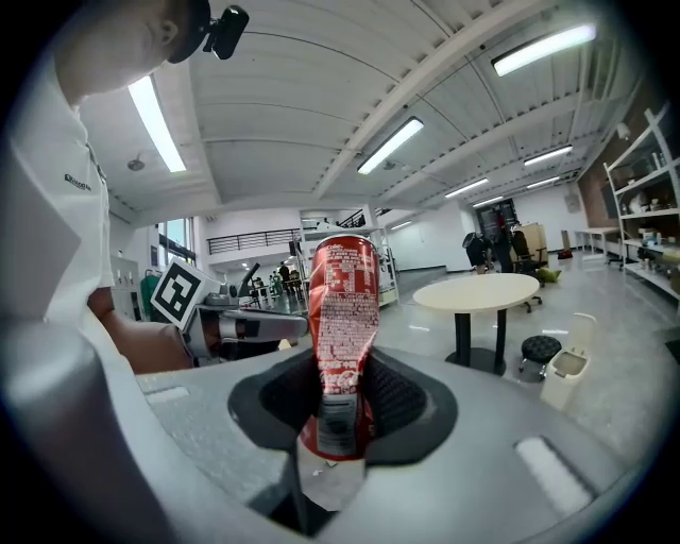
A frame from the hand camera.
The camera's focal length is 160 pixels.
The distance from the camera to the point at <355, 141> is 1.79 metres.
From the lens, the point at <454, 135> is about 1.83 metres away.
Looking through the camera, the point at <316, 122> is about 1.49 metres away.
